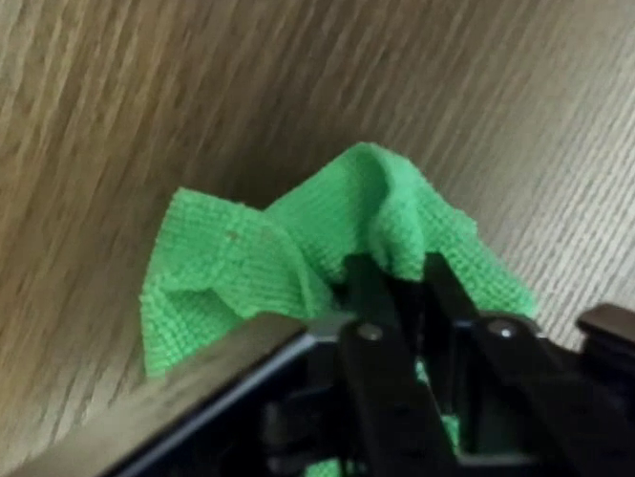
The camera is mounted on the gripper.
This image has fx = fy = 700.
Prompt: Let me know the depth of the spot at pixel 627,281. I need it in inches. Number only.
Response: 9

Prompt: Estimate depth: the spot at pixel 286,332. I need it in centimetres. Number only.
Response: 12

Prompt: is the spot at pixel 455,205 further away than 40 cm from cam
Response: no

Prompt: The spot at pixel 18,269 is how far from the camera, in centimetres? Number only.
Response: 19

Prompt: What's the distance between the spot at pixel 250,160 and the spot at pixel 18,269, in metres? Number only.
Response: 0.07

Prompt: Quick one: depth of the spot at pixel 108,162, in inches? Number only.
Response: 7

